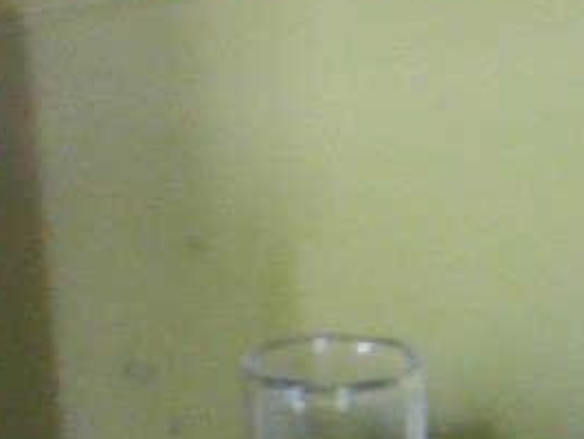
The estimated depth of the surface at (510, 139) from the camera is 14.7 centimetres.
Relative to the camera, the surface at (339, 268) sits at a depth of 14.8 centimetres.
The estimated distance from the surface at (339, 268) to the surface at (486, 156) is 2.5 centimetres.
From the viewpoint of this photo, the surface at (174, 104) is 15.4 centimetres away.
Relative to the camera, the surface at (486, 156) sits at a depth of 14.7 centimetres.
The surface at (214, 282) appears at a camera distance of 15.1 centimetres.
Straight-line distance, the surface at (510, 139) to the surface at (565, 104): 0.9 centimetres.
